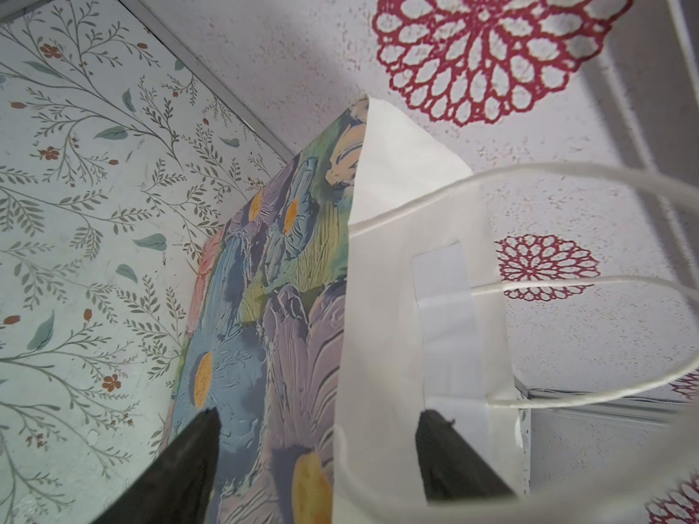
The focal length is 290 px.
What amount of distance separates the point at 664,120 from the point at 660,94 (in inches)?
1.08

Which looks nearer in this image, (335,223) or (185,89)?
(335,223)

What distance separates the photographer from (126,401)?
0.257 meters

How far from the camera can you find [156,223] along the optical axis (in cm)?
30.3

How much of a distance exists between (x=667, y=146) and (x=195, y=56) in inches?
22.19

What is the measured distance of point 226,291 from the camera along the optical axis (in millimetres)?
215

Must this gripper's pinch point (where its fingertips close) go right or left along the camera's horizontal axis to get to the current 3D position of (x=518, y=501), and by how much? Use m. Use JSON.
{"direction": "right", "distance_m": 0.044}

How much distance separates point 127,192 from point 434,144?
1.005ft

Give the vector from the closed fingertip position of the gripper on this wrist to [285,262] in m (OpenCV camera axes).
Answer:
(-0.025, -0.050, 0.056)

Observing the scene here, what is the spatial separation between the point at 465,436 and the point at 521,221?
349mm

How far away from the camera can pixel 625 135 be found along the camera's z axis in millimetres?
328

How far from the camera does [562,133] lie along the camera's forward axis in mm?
344

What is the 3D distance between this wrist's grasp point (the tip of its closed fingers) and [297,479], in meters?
0.029

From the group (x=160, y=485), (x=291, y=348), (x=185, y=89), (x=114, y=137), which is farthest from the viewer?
(x=185, y=89)

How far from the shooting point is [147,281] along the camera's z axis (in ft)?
0.941

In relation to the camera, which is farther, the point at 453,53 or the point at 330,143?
the point at 453,53

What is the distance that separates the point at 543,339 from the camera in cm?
64.6

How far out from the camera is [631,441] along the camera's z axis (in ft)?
2.270

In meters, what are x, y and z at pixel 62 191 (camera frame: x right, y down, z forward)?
(-0.274, -0.063, 0.255)

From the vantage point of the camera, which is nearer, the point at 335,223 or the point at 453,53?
the point at 335,223

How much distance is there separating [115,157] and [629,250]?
0.644 metres

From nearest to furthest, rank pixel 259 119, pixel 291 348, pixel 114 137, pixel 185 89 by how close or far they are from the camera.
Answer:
pixel 291 348, pixel 114 137, pixel 185 89, pixel 259 119

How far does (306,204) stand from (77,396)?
268mm

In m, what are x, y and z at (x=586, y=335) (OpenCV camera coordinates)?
(0.437, 0.127, 0.592)

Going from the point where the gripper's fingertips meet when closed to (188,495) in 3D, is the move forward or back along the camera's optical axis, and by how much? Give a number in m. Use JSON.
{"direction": "back", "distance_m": 0.021}

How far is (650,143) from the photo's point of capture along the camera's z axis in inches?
12.89

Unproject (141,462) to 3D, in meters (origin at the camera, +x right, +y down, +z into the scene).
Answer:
(-0.193, 0.174, 0.255)
